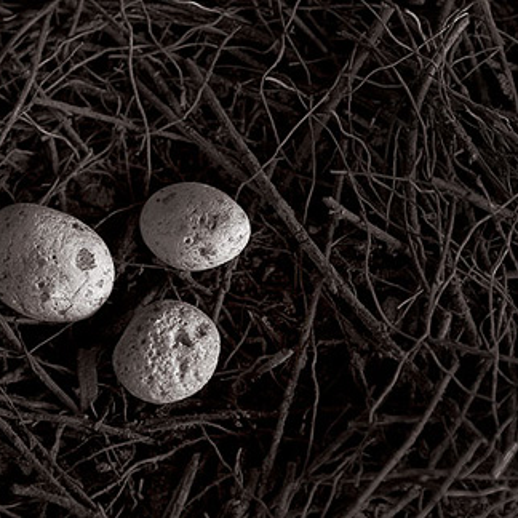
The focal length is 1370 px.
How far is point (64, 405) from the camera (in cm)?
40.6
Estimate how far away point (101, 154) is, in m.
0.42
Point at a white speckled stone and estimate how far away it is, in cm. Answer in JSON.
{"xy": [45, 262], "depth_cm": 38.6}
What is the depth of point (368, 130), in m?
0.42
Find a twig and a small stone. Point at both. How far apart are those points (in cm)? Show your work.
Twig: at (363, 224), depth ≈ 40.6 cm
Small stone: at (194, 226), depth ≈ 39.2 cm
Difference in the image plane ≈ 5.0 cm
Depth difference = 40.6 − 39.2 = 1.4 cm
Total distance = √(difference in the image plane² + depth difference²) = √(5.0² + 1.4²) = 5.2 cm
